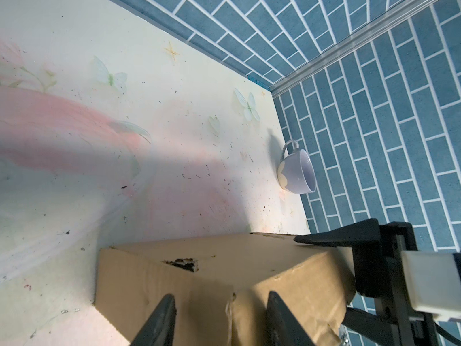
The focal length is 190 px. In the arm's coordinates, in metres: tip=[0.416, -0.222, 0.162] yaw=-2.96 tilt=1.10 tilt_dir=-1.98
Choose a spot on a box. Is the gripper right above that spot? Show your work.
Box: at (246, 278)
Spot straight below the gripper: (216, 301)
Offset right in the image ≈ 0.015 m
Offset up in the image ≈ 0.009 m
Image right, in the arm's axes = (cos(yaw), sin(yaw)) = (cos(-2.96), sin(-2.96)) = (-0.984, -0.181)
Image up, in the arm's axes = (-sin(yaw), cos(yaw)) = (0.181, -0.984)
Move = offset right · image right + offset up · image up = 0.015 · (-0.984, -0.181) + 0.009 · (0.181, -0.984) = (-0.013, -0.012) m
Goal = tip + move = (0.416, -0.222) + (-0.013, -0.012) = (0.403, -0.234) m
Length of the move = √((-0.013)² + (-0.012)²) = 0.018 m
Lined up (within 0.02 m)? 0.018 < 0.02, so yes
